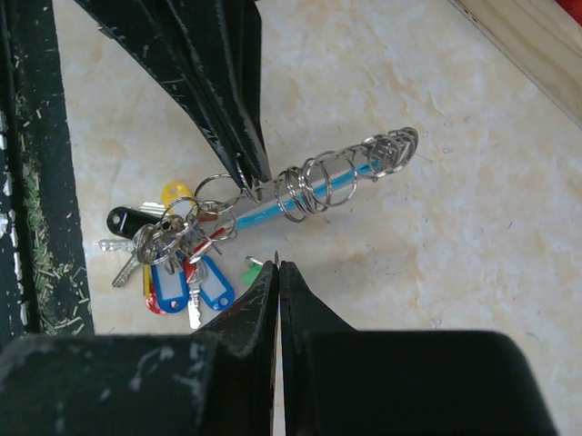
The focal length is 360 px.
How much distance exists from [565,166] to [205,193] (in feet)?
1.123

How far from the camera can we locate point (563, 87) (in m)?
0.333

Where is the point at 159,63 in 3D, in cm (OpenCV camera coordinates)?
(-4.4, -5.3, 11.8)

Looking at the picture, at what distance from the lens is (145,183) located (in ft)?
0.893

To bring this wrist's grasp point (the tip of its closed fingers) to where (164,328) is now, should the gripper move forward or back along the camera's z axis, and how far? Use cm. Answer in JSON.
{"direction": "forward", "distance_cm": 11.5}

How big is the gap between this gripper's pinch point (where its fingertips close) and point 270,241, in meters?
0.136

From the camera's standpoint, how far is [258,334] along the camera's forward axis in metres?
0.074

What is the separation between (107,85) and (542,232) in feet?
1.315

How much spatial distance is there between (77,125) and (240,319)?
9.93 inches

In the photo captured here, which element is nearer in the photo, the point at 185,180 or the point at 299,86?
the point at 185,180

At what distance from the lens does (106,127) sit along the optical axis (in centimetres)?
27.1

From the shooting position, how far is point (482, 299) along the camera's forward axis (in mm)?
314

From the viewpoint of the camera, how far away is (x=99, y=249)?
261 millimetres

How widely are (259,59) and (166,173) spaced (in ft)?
0.468

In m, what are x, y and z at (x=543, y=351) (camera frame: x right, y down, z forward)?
(0.229, 0.118, 0.320)

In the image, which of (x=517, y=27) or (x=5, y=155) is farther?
(x=517, y=27)

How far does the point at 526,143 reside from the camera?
1.112 ft

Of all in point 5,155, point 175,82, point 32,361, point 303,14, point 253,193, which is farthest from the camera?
point 303,14

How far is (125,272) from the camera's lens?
262 mm

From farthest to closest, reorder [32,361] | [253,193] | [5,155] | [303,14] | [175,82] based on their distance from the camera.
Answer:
1. [303,14]
2. [5,155]
3. [253,193]
4. [175,82]
5. [32,361]

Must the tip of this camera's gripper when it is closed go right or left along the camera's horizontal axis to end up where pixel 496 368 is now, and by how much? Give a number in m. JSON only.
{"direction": "right", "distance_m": 0.023}

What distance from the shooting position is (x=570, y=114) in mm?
348

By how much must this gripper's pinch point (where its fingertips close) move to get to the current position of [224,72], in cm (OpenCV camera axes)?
(-2.0, -7.2, -2.5)

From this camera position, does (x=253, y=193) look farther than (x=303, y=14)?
No

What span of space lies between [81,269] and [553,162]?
432 mm

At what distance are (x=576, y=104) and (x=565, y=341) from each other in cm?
22.4

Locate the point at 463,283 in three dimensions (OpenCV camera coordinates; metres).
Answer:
(0.152, 0.055, 0.312)
